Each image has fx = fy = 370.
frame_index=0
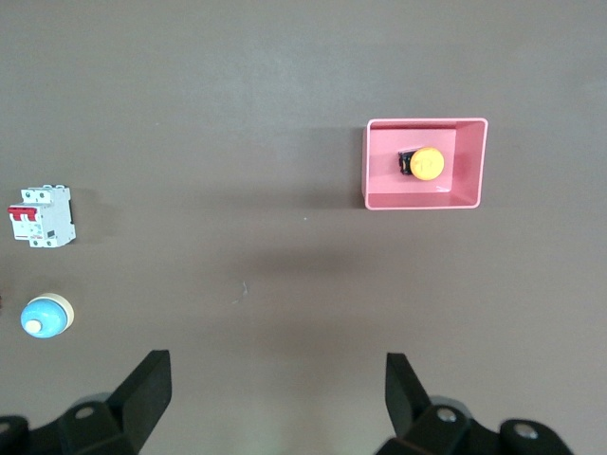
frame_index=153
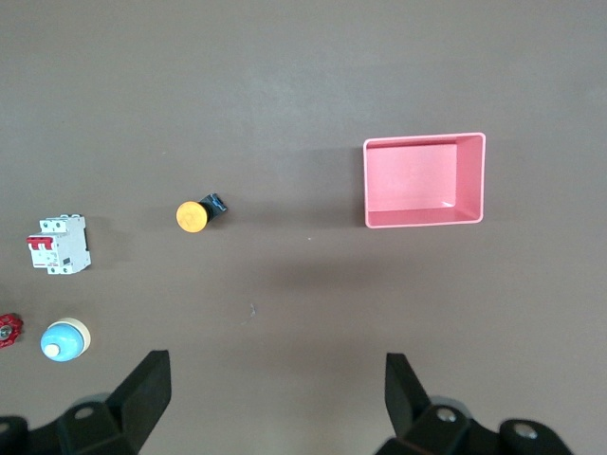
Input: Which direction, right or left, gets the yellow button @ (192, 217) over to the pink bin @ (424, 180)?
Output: right
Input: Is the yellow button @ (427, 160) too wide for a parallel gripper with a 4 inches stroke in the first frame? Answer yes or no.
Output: no
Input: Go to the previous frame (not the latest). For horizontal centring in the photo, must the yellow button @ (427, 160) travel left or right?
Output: left
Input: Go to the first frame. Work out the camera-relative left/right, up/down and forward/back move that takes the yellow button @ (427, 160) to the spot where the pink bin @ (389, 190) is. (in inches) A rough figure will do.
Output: 1 inch left, 1 inch down, 4 inches forward
